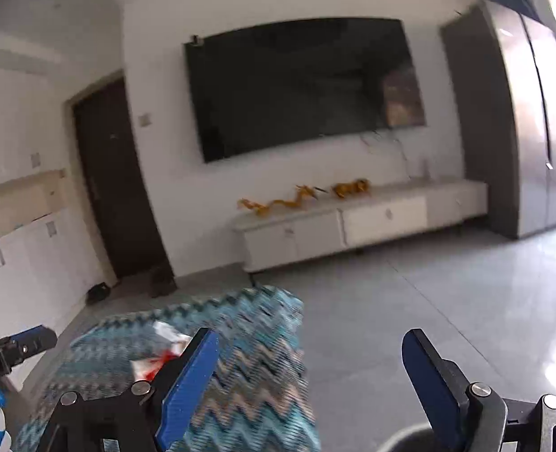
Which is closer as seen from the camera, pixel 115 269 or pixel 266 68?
pixel 266 68

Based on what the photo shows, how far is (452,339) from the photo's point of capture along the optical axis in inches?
33.77

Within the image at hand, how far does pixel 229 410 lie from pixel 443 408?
13.79 inches

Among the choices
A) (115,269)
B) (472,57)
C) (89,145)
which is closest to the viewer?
(472,57)

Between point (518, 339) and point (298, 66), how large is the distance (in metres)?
1.926

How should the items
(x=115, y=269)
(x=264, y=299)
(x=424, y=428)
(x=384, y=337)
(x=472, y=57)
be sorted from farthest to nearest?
1. (x=115, y=269)
2. (x=472, y=57)
3. (x=384, y=337)
4. (x=264, y=299)
5. (x=424, y=428)

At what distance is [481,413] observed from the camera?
5.1cm

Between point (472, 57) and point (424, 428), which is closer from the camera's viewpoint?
point (424, 428)

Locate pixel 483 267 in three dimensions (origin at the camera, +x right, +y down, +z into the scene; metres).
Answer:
(1.177, 0.208, 1.261)

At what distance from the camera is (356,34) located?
5.095ft

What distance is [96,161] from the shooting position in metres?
2.345

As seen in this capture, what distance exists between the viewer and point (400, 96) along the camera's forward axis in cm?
167.9

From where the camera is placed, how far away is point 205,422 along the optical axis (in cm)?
30.8

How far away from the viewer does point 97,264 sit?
7.908 ft

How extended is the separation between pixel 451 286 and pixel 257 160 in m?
1.398

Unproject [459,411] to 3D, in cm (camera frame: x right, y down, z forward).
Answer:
(5.5, 5.6, 5.6)

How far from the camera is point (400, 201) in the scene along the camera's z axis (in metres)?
1.636

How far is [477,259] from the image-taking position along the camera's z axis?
135.9cm

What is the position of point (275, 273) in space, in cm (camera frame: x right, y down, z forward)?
(-1.5, 31.4, 183.7)

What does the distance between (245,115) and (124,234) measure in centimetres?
177.7

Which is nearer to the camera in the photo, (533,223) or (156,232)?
(533,223)

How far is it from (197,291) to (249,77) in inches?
58.95

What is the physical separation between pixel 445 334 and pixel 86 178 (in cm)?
322.1
